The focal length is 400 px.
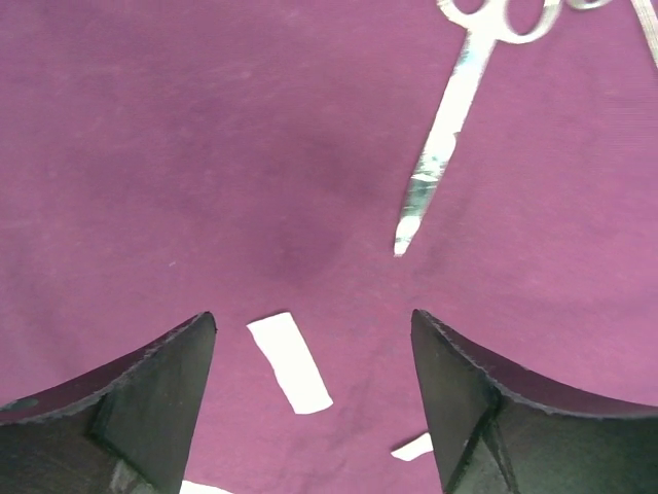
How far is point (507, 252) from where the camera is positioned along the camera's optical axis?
0.702 feet

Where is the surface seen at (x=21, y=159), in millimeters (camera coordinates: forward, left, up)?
(185, 147, 43)

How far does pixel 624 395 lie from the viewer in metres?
0.25

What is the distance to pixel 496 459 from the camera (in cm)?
7.6

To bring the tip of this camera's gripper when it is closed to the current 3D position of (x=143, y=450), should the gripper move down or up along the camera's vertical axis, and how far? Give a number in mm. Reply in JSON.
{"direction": "down", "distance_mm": 21}

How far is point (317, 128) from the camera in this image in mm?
187

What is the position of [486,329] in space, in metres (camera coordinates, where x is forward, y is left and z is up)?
(0.230, -0.087, -0.046)

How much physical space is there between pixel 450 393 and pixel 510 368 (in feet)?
0.06

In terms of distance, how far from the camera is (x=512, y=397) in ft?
0.24

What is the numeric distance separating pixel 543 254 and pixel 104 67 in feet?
0.76

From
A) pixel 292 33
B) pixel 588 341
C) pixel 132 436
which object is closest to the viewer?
pixel 132 436

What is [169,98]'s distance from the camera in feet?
0.59

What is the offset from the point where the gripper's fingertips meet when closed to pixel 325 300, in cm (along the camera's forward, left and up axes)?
(7.0, -0.3, -0.3)

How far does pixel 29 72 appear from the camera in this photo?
0.565 ft

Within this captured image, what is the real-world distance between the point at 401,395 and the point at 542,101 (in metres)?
0.18

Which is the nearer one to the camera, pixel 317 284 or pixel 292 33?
pixel 292 33

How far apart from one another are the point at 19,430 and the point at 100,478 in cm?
2.6

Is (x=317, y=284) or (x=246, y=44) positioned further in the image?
(x=317, y=284)

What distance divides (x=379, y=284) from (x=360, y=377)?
0.200ft

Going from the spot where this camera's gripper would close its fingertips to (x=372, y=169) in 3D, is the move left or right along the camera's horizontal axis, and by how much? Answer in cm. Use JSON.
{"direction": "right", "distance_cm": 2.6}

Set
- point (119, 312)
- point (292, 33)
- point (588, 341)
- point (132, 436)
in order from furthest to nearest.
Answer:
point (588, 341) > point (119, 312) > point (292, 33) > point (132, 436)

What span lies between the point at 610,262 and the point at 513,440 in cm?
19.5

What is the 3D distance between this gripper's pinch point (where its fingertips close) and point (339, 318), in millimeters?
77

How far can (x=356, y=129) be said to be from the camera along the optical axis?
0.19 metres

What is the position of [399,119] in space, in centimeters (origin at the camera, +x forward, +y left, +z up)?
(18.7, -3.0, 6.1)

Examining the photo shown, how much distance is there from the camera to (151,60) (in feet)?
0.57
